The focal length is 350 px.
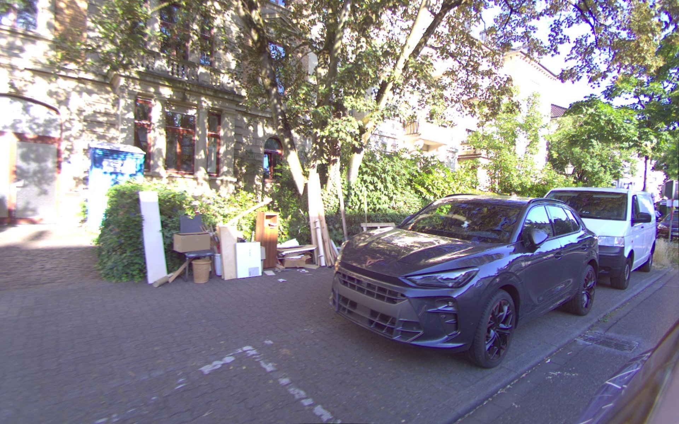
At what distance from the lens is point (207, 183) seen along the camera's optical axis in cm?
1241

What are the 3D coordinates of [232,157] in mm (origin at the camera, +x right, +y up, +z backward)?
(-4097, 1975, -14110)

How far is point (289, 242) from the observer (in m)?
7.53

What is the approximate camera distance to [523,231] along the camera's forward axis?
12.7 feet

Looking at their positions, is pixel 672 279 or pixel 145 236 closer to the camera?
pixel 145 236

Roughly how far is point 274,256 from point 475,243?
4242 millimetres

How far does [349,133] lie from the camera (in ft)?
22.8

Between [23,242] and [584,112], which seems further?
[584,112]

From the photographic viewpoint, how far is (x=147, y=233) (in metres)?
5.65

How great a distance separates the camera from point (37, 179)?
1076 cm

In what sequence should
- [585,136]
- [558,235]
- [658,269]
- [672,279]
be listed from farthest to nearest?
[585,136] > [658,269] > [672,279] > [558,235]

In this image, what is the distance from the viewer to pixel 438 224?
5.06m

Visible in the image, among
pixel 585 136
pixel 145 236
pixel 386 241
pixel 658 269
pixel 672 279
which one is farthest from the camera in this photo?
pixel 585 136

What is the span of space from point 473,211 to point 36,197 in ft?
41.1

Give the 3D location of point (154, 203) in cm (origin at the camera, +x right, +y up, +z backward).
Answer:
(-324, 8, -631)

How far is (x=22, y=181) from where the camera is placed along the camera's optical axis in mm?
10478

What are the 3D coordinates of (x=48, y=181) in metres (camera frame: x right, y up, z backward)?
(-8.91, 0.79, -10.91)

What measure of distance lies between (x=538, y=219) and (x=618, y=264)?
325 cm

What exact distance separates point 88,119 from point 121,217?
769 centimetres

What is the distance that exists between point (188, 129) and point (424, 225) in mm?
10258

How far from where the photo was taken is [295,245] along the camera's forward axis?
7115mm

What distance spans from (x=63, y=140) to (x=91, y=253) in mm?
5862

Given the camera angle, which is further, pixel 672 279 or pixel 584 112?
pixel 584 112
